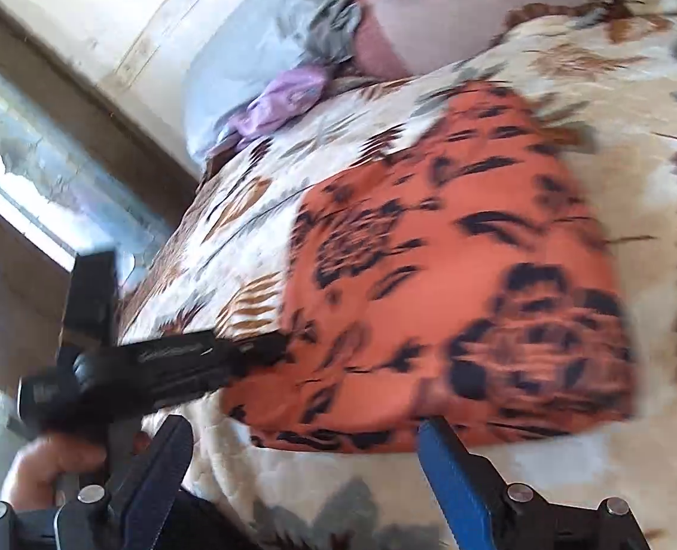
Comparing the spot at (450, 407) with the spot at (402, 125), the nearer to the camera is the spot at (450, 407).
The depth at the spot at (44, 430) is 131 mm.
In camera coordinates, the spot at (20, 307) has a depth of 726 mm.
